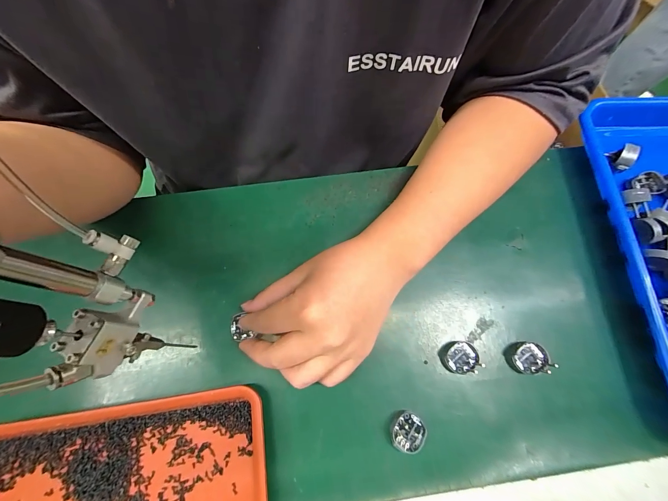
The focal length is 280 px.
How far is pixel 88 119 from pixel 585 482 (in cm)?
50.3

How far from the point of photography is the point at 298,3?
17.2cm

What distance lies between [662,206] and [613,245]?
56mm

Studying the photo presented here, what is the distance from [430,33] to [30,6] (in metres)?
0.235

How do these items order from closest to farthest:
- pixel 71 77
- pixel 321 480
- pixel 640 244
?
pixel 71 77, pixel 321 480, pixel 640 244

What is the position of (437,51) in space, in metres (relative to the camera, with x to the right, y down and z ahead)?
(0.076, -0.147, 0.209)

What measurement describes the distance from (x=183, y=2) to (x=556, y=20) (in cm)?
24.8

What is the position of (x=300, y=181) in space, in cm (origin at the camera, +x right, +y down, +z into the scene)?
(-3.7, -7.7, 31.5)

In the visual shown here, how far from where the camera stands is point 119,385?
242 mm

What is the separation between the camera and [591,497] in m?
0.224

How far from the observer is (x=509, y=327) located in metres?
0.259

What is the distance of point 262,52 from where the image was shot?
0.655 feet

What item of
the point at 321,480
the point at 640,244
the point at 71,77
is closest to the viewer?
the point at 71,77

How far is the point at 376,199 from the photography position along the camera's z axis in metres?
0.295

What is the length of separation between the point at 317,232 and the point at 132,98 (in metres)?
0.178

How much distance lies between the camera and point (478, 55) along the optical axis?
0.238m

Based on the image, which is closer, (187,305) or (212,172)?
(187,305)

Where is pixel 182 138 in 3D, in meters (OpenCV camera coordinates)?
(-0.134, -0.099, 0.252)

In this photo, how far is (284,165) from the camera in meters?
0.308

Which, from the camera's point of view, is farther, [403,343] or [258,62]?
[403,343]

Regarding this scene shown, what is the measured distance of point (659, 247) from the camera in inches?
10.47

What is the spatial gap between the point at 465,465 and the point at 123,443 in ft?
0.901

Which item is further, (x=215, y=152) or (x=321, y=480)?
(x=215, y=152)
